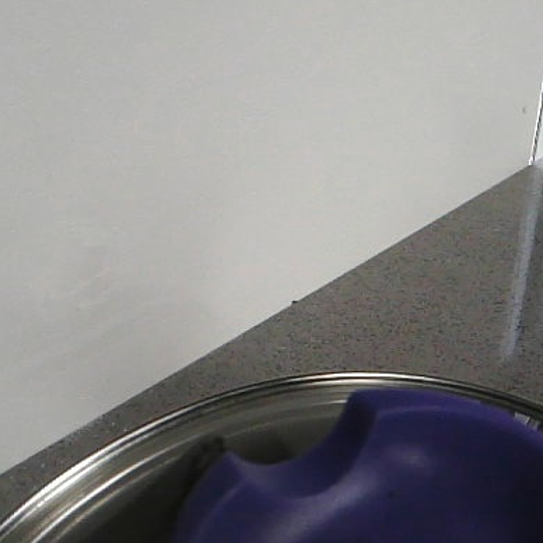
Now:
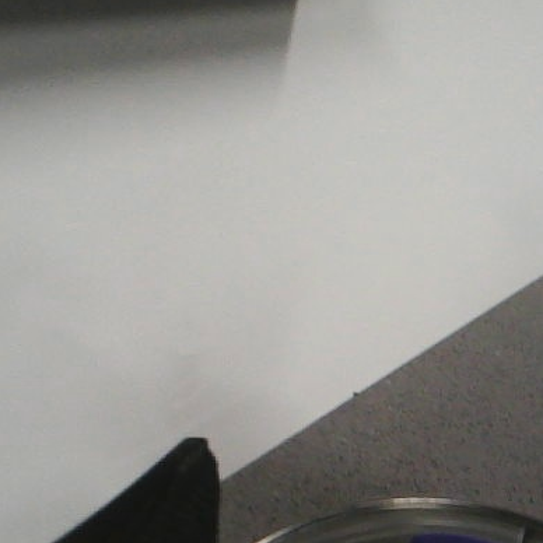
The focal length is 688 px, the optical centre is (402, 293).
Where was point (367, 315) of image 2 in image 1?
[305, 213]
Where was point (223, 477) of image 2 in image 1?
[143, 388]
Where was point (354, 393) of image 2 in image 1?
[293, 302]
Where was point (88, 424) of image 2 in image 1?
out of view
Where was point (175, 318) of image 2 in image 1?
[73, 197]
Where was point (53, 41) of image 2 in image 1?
out of view
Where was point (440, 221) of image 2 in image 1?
[385, 111]
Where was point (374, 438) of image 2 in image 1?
[315, 346]
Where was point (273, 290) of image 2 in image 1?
[194, 174]
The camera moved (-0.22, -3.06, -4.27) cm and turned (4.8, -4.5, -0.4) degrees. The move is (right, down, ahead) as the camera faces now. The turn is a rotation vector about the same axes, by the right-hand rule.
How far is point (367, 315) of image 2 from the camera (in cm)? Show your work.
In image 1: (305, 213)
Lens distortion: small
Without the rotation = (305, 213) rotated by (-4.8, 4.5, 0.4) degrees = (360, 271)
Shift in y = 271 - 315 = -44 px
Pixels from centre = 271 - 293 = -22 px
Depth = (focal length × move down - pixels from centre × move ahead) / shift = (688 × (-3.06) - (-22) × (-4.27)) / (-44) = (-2105.28 - 93.94) / (-44) = -2199.22 / (-44) = 50.0 cm
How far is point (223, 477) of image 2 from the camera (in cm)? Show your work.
In image 1: (143, 388)
Lens distortion: small
Without the rotation = (143, 388) rotated by (-4.8, 4.5, 0.4) degrees = (199, 443)
Shift in y = 443 - 477 = -34 px
Pixels from centre = 443 - 293 = 150 px
Depth = (focal length × move down - pixels from centre × move ahead) / shift = (688 × (-3.06) - 150 × (-4.27)) / (-34) = (-2105.28 - (-640.5)) / (-34) = -1464.78 / (-34) = 43.1 cm
